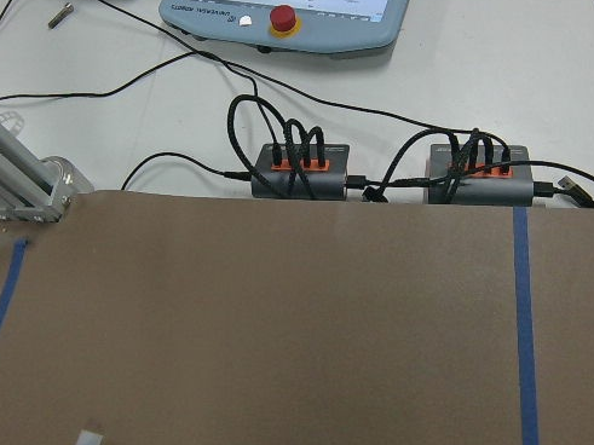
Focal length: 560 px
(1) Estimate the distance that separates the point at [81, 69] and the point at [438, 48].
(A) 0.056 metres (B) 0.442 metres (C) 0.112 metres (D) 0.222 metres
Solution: (B)
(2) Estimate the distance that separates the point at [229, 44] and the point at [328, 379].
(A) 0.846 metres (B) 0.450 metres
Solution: (B)
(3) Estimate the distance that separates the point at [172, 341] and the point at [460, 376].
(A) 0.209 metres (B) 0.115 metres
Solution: (A)
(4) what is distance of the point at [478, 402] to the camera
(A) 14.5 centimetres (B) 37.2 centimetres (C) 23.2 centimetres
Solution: (B)
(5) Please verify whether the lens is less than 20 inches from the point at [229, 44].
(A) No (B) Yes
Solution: (A)
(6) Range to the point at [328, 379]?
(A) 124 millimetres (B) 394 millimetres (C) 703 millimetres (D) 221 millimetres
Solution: (B)
